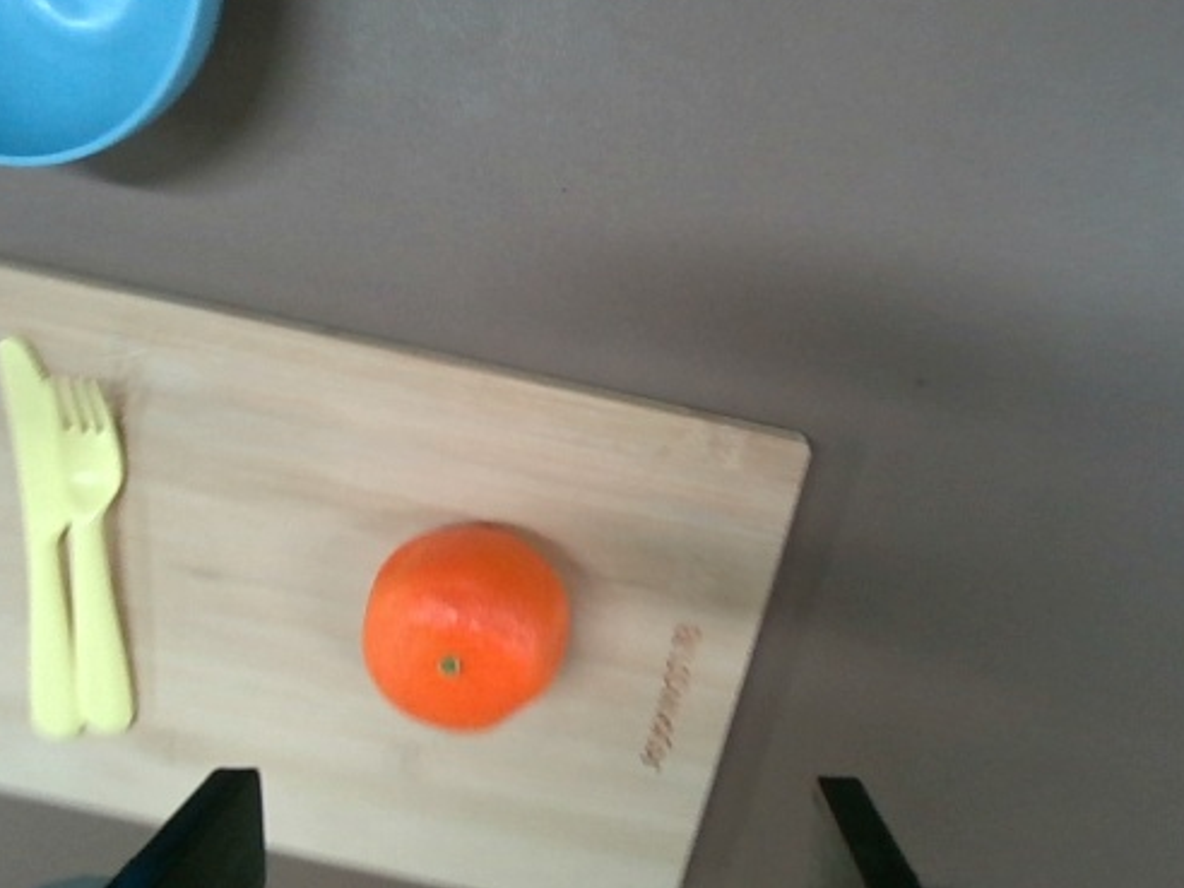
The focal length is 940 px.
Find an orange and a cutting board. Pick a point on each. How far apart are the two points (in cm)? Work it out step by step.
Orange: at (470, 602), depth ≈ 32.0 cm
Cutting board: at (292, 451), depth ≈ 35.9 cm
Offset across the image ≈ 9.1 cm
Depth offset = 35.9 − 32.0 = 3.9 cm
Total distance = √(offset across the image² + depth offset²) = √(9.1² + 3.9²) = 9.9 cm
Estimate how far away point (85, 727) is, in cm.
40.5
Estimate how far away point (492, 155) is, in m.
0.335
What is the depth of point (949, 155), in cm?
32.8
